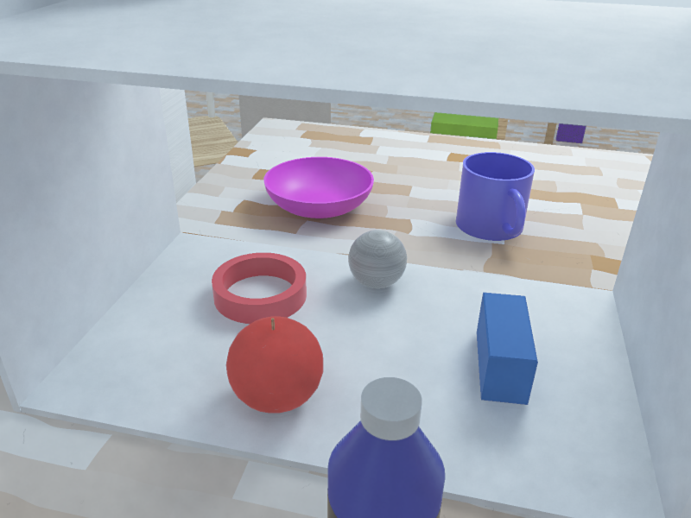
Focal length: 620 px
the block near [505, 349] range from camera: 51.1 centimeters
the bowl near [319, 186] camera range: 88.2 centimeters
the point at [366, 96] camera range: 31.1 centimeters
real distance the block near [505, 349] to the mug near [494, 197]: 28.0 centimeters
